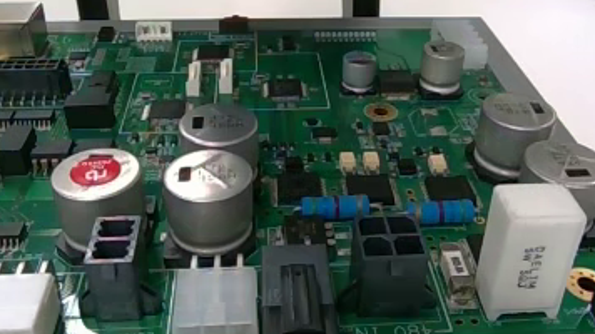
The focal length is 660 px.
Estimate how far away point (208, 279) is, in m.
0.119
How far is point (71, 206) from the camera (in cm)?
13.0
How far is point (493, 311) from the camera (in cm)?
12.0
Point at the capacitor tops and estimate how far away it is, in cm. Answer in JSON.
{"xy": [214, 179], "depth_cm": 13.3}
